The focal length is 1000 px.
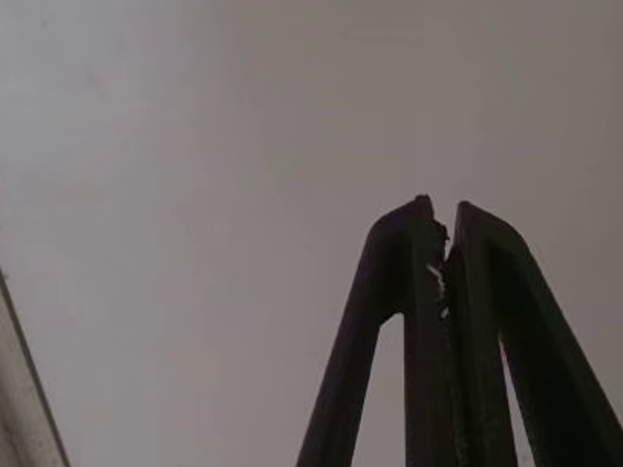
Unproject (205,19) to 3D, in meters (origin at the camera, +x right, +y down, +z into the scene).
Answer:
(-0.046, -0.095, 0.445)

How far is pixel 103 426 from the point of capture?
2.021ft

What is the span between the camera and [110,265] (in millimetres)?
535

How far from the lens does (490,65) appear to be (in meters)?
0.452

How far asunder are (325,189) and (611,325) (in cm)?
18.3

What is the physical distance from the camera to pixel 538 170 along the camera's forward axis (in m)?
0.486

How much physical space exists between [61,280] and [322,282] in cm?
14.1

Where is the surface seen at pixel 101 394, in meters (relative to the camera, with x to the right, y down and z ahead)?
(-0.125, 0.096, 0.598)

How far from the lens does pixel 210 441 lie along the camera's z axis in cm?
62.0

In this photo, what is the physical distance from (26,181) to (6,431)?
7.54 inches

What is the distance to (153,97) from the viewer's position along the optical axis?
18.51 inches

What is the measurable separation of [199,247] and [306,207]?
6.3 cm

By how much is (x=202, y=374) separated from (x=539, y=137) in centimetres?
24.2

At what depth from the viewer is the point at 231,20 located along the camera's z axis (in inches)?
17.54

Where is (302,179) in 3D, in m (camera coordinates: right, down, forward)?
(-0.003, -0.027, 0.496)

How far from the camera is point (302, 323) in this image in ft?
1.821

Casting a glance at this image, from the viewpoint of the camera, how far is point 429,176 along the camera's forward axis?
0.492 meters
